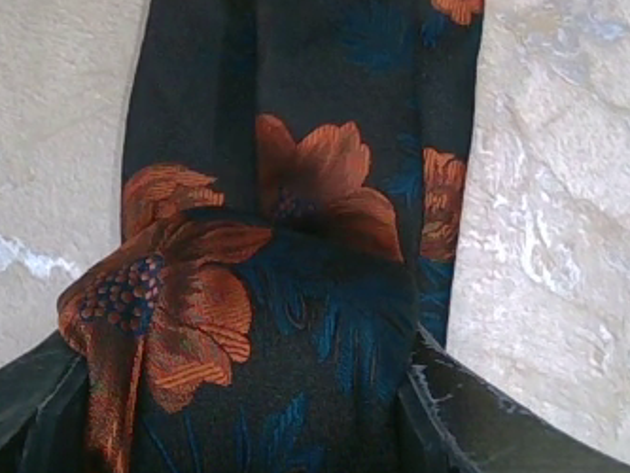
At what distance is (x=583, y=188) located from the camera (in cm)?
17.8

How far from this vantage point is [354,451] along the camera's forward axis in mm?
109

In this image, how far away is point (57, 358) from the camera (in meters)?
0.106

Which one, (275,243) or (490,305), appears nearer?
(275,243)

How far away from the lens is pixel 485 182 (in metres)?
0.175

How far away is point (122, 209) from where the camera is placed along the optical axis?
0.159m

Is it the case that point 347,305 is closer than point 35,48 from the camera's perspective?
Yes

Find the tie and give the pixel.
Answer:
[316, 89]

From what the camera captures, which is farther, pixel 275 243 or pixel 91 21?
pixel 91 21

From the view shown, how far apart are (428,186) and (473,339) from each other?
0.105 ft

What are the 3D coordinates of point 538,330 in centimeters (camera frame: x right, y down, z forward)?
(4.5, 1.9, 16.9)

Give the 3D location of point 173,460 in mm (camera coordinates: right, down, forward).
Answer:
(-18, 28, 106)

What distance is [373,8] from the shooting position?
6.39 inches

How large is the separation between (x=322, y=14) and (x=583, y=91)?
65 mm

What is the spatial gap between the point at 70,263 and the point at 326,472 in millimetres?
74

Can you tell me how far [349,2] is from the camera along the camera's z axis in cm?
16.2

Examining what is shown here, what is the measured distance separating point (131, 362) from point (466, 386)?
0.043 m

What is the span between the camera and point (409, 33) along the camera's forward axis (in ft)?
0.536
